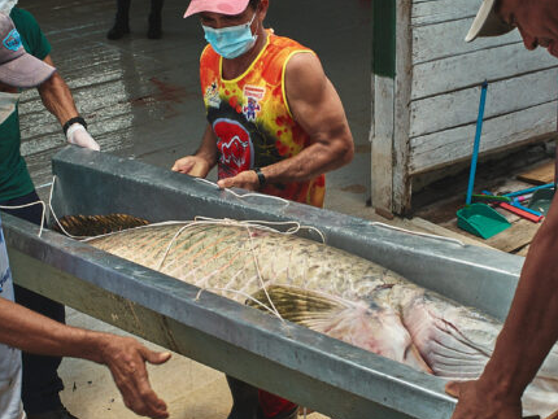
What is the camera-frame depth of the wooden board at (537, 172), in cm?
569.7
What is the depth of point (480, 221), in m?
4.988
